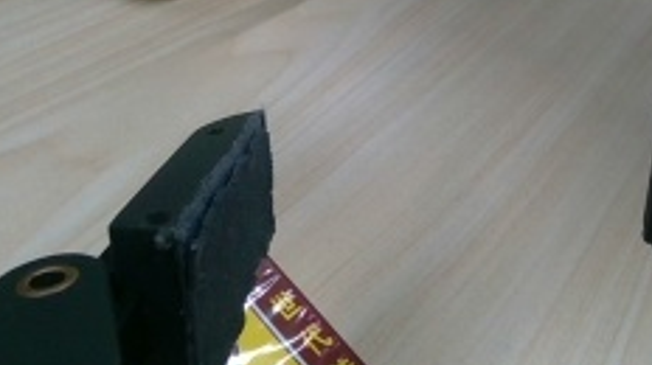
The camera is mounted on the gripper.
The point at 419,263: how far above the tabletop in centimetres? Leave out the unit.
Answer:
0
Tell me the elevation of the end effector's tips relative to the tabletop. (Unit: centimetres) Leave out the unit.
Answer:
8
